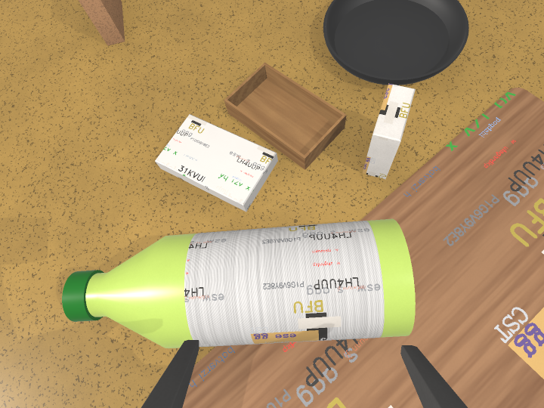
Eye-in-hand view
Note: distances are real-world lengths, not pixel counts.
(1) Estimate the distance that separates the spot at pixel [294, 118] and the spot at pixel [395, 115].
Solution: approximately 9.1 centimetres
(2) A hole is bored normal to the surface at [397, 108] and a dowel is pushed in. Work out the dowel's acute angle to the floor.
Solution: approximately 90 degrees
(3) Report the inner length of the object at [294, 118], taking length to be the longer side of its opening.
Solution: approximately 8.0 centimetres
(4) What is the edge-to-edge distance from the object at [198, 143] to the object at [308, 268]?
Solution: approximately 3.1 centimetres
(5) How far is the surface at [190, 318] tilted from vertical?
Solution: approximately 51 degrees
